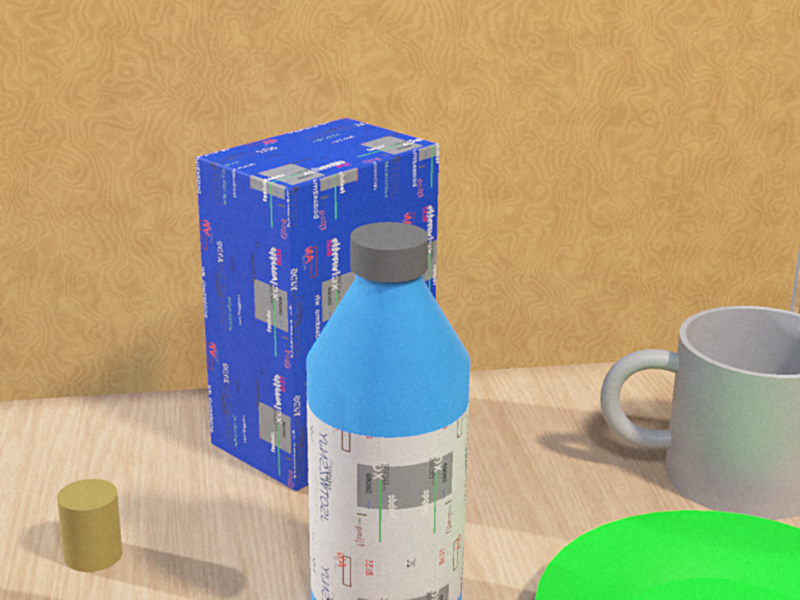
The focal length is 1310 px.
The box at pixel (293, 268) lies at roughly 24.1 in from the camera.
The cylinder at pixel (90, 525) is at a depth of 23.1 in.
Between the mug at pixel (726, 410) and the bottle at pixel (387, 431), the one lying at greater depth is the mug.
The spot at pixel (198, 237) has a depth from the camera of 34.1 in.
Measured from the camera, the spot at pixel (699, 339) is 26.8 in away.
